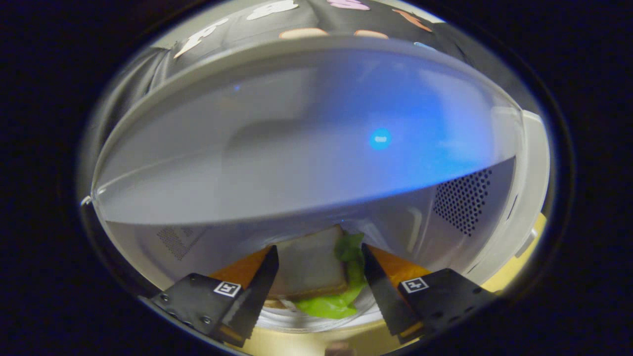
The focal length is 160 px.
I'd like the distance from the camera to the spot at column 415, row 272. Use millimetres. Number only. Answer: 83
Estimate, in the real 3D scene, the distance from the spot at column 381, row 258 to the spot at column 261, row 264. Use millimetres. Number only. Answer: 107
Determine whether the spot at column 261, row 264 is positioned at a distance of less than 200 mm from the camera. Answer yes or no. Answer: Yes.
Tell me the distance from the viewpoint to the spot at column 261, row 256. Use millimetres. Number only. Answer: 129
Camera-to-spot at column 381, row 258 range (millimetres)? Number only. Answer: 119
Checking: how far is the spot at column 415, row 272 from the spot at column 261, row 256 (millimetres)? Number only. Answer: 136
